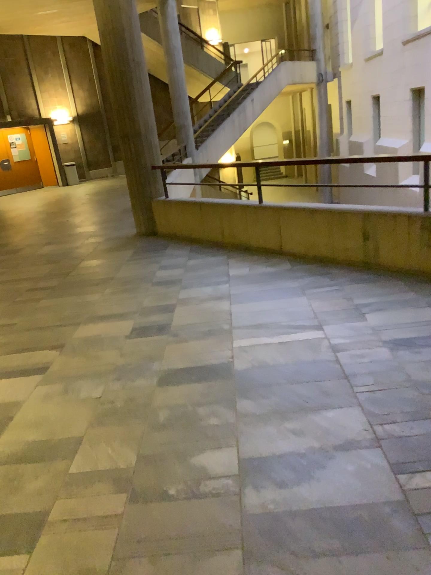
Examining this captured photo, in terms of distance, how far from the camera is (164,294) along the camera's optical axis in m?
4.18

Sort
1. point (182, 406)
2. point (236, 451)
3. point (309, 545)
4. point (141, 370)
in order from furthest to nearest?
point (141, 370)
point (182, 406)
point (236, 451)
point (309, 545)

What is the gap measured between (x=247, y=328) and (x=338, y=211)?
168 cm

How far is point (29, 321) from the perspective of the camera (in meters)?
4.00

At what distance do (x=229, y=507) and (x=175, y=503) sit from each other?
21cm

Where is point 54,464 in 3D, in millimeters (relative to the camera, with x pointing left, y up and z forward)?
(733, -838, 2170)

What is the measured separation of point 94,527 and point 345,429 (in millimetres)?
1130

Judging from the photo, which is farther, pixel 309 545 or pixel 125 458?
pixel 125 458

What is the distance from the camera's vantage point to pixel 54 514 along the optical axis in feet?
6.13

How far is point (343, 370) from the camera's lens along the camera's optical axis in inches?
102

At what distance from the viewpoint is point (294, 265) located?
462 cm

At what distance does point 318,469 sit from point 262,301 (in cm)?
191

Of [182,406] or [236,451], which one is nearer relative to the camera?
[236,451]

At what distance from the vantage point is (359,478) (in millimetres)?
1848

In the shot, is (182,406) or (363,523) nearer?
(363,523)

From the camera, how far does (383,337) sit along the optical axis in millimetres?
2898

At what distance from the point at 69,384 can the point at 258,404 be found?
1187mm

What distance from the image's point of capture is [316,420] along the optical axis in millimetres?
2225

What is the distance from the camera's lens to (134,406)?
2.54 meters

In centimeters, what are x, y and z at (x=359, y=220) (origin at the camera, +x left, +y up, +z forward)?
(-126, 53, 415)

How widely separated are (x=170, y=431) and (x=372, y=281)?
7.57 ft

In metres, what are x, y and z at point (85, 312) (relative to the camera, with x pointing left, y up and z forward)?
(1.09, -0.26, 4.02)

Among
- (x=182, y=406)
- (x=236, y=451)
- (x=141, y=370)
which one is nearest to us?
(x=236, y=451)
